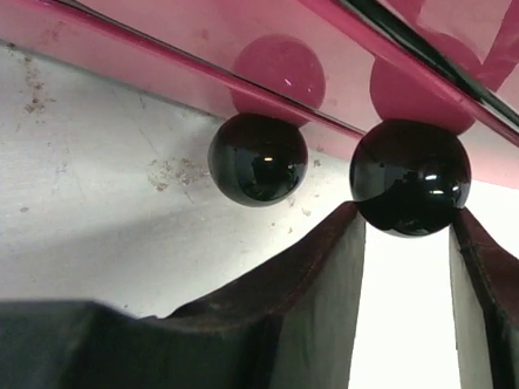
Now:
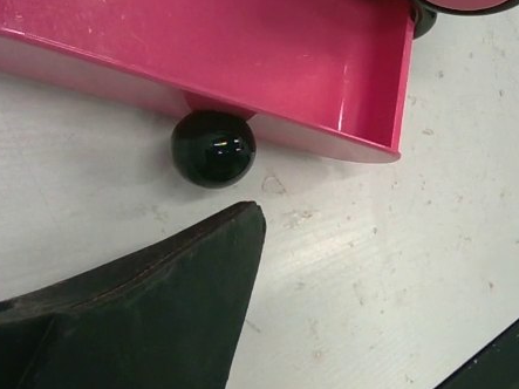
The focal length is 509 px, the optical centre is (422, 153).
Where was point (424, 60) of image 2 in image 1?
hidden
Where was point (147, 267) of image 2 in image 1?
on the gripper
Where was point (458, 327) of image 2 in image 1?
out of view
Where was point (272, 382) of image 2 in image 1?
out of view
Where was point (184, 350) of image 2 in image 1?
on the gripper
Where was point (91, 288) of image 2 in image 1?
on the gripper
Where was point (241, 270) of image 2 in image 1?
on the gripper
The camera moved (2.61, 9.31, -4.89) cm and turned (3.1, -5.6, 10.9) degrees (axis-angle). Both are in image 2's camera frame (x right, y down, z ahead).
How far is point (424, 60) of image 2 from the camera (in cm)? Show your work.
In image 1: hidden, so can't triangulate
Estimated depth ≈ 33.8 cm
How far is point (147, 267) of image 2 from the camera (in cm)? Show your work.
In image 1: it moves with the camera, so can't triangulate
Estimated depth ≈ 9.3 cm
